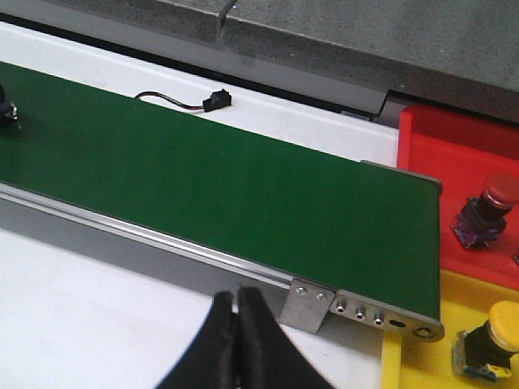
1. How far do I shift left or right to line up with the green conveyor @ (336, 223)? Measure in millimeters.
Roughly 82mm to the right.
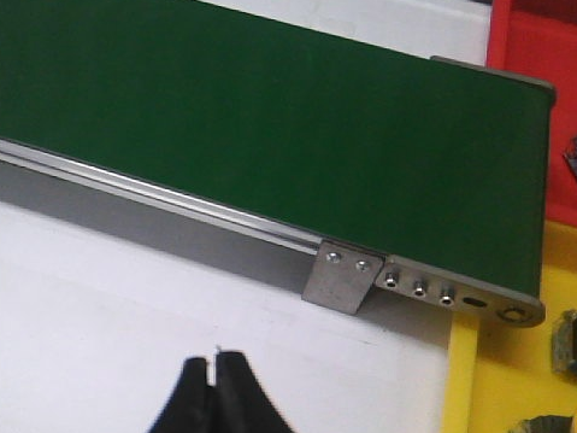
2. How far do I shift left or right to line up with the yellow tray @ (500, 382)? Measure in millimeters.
Roughly 162mm to the right.
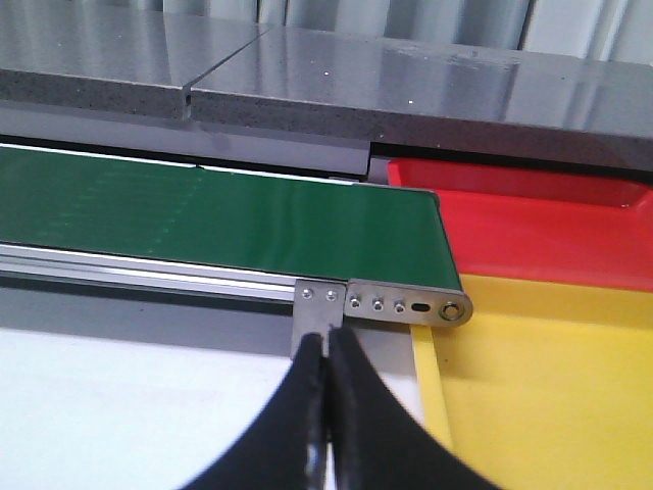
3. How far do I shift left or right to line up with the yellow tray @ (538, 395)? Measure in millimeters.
Roughly 140mm to the right.
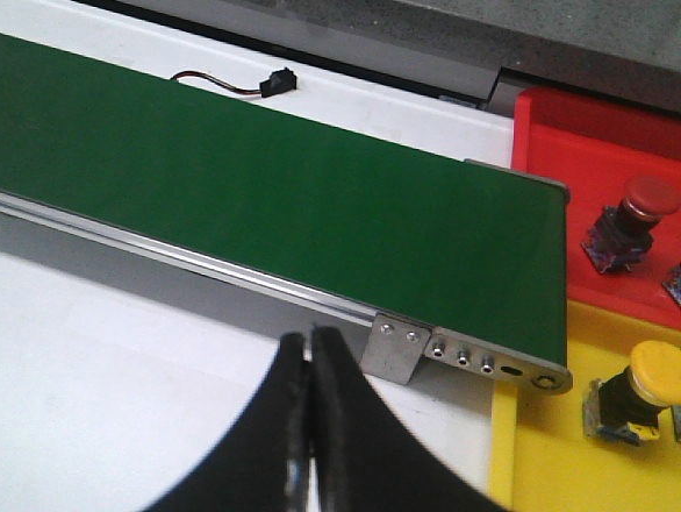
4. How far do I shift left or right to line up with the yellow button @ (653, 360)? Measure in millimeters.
Roughly 190mm to the right.
